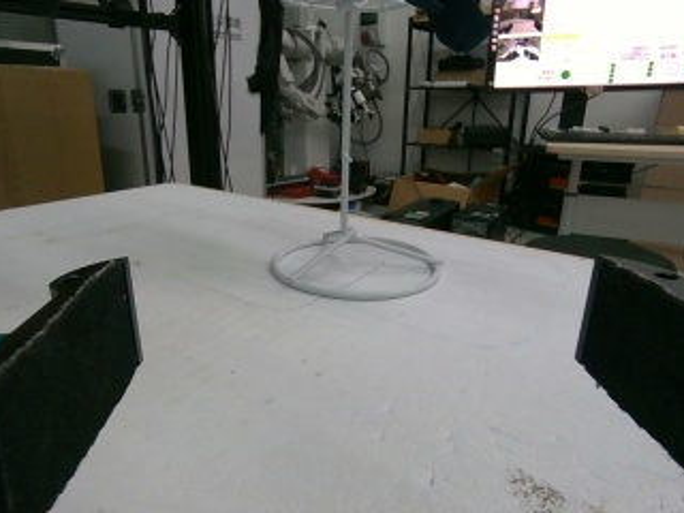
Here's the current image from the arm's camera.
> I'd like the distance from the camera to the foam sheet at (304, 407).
The depth is 21.3 centimetres.
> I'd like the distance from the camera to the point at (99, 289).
The depth is 7.4 centimetres.
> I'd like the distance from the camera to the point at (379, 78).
The depth is 343.6 centimetres.
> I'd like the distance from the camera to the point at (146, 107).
The depth is 212.4 centimetres.
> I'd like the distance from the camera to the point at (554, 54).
The depth is 156.6 centimetres.
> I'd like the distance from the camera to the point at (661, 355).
The depth is 7.4 centimetres.
